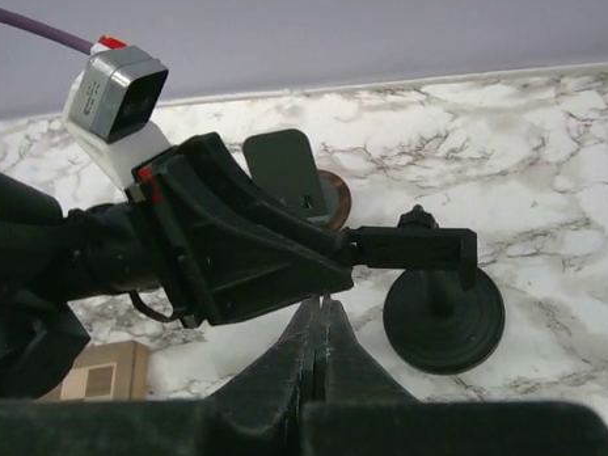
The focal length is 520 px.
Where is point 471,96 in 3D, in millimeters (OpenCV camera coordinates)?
(193, -152, 585)

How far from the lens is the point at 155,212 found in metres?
0.282

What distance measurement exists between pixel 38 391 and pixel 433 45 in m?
0.511

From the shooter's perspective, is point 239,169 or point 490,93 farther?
point 490,93

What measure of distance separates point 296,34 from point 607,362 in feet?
1.558

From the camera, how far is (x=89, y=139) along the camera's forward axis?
0.275 metres

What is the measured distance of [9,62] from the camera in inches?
29.47

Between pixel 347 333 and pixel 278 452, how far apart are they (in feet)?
0.215

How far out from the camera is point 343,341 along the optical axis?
10.6 cm

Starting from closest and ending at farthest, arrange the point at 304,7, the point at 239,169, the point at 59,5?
the point at 239,169 → the point at 304,7 → the point at 59,5

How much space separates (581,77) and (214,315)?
48.5 cm

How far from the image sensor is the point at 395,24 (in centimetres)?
57.0

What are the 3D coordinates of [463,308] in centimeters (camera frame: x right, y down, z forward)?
(14.5, 7.3, 45.7)

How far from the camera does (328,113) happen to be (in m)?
0.644

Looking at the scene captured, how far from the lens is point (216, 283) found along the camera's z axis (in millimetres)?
295

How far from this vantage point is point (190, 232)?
11.08 inches

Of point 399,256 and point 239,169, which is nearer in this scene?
point 399,256

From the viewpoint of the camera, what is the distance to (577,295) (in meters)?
0.446

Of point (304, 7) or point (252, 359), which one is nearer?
point (252, 359)

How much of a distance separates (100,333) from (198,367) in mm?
141

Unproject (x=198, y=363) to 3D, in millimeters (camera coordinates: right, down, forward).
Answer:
(-110, 142, 544)

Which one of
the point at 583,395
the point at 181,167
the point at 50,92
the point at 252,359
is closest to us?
the point at 181,167

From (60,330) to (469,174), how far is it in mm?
407
